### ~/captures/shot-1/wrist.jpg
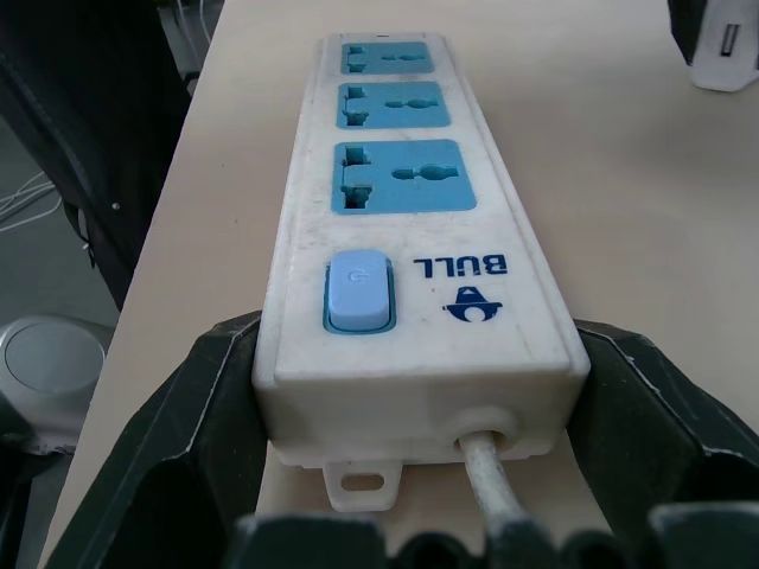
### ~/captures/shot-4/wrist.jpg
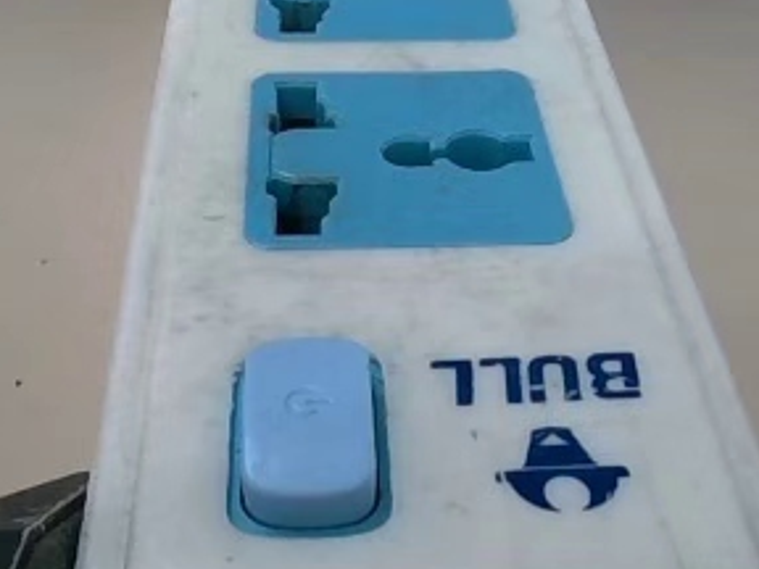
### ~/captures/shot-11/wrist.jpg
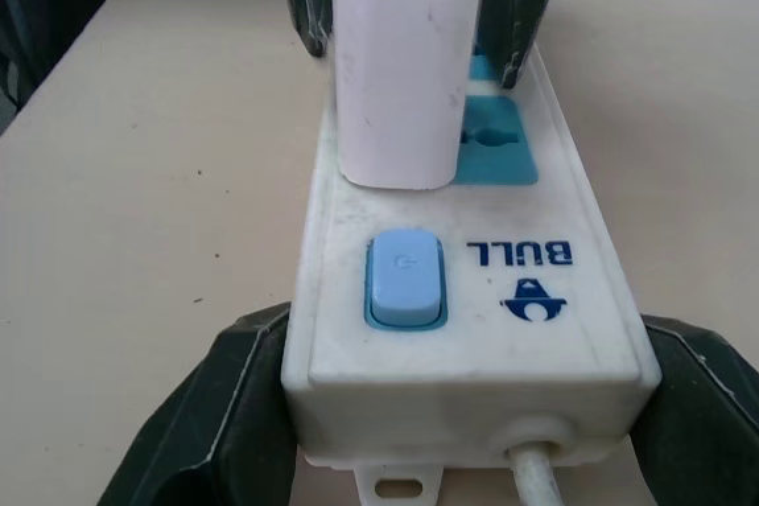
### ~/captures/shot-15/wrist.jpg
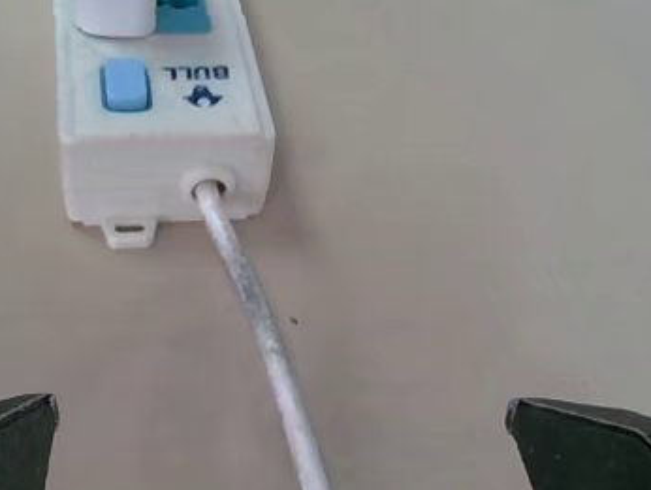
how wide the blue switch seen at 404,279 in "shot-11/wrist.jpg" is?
To grasp the blue switch seen at 404,279 in "shot-11/wrist.jpg", the gripper must open about 0.5 in.
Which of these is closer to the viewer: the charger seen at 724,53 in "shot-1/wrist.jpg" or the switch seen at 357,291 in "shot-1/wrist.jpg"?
Between the charger seen at 724,53 in "shot-1/wrist.jpg" and the switch seen at 357,291 in "shot-1/wrist.jpg", the one that comes first in depth is the switch.
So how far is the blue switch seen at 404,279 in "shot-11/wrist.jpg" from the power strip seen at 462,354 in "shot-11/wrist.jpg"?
The straight-line distance between the blue switch seen at 404,279 in "shot-11/wrist.jpg" and the power strip seen at 462,354 in "shot-11/wrist.jpg" is 0.6 in.
